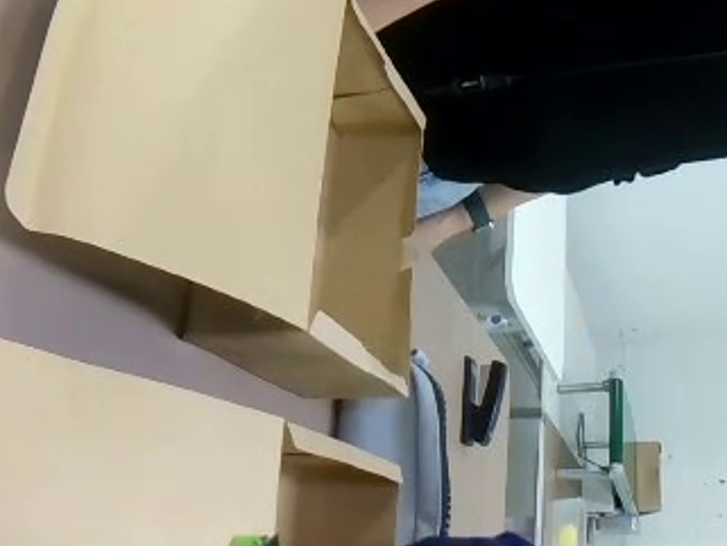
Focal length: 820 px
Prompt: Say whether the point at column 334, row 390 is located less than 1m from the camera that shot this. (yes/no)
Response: Yes

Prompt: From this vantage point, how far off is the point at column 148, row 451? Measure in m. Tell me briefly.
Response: It's 0.354m away.

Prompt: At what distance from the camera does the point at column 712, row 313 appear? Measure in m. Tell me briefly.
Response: It's roughly 3.458m from the lens.

